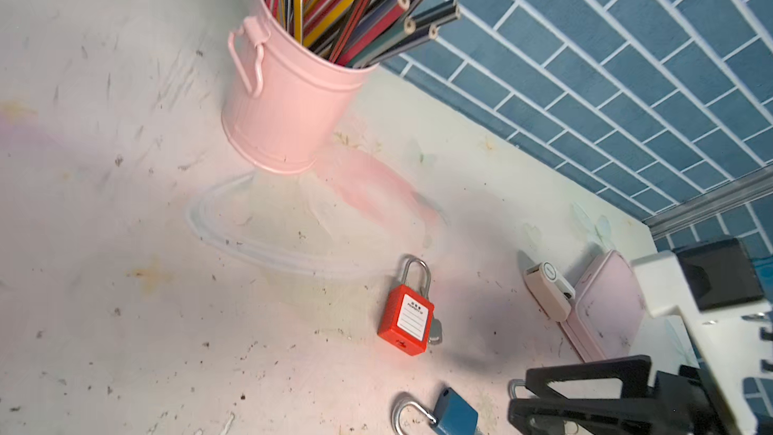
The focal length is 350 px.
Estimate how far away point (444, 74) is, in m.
0.510
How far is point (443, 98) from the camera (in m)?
0.542
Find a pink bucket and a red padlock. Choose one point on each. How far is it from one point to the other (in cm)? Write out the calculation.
Pink bucket: pixel (284, 110), depth ≈ 26.1 cm
Red padlock: pixel (407, 319), depth ≈ 30.5 cm
Offset across the image ≈ 17.9 cm
Depth offset = 30.5 - 26.1 = 4.4 cm
Total distance = sqrt(offset across the image^2 + depth offset^2) = sqrt(17.9^2 + 4.4^2) = 18.4 cm
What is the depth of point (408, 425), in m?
0.292
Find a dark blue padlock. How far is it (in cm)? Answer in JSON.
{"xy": [453, 418], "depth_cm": 29.9}
